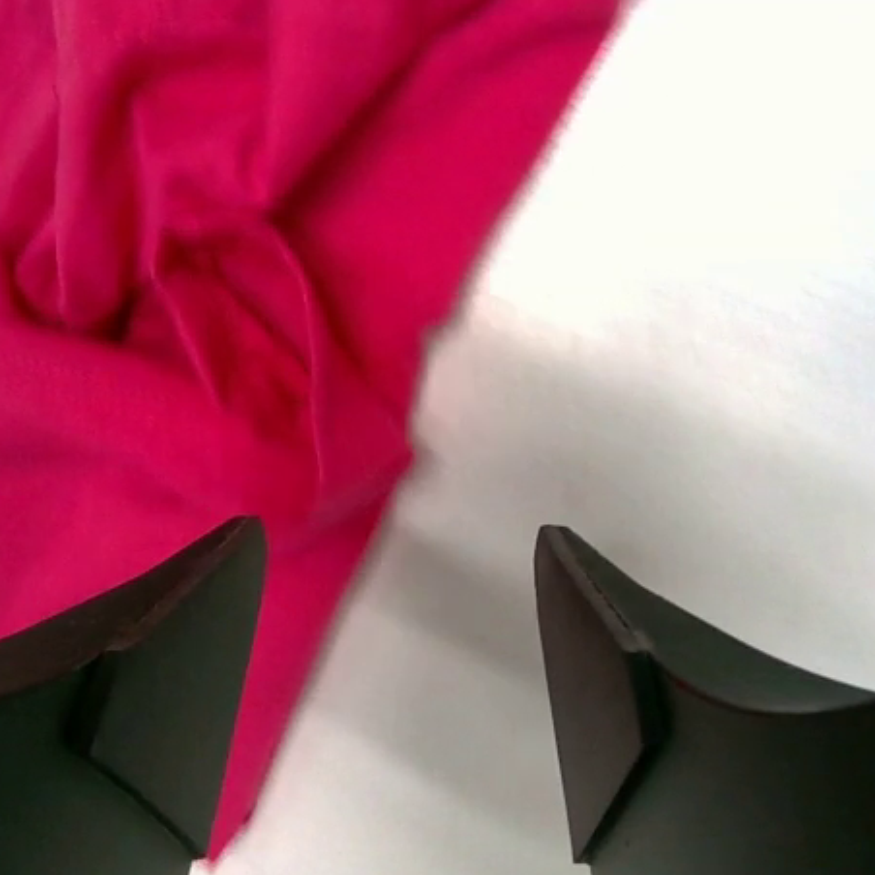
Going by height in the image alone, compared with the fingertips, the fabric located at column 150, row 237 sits higher.
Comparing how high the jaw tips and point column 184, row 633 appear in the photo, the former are higher.
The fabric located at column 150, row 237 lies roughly 13 cm from the fingertips.
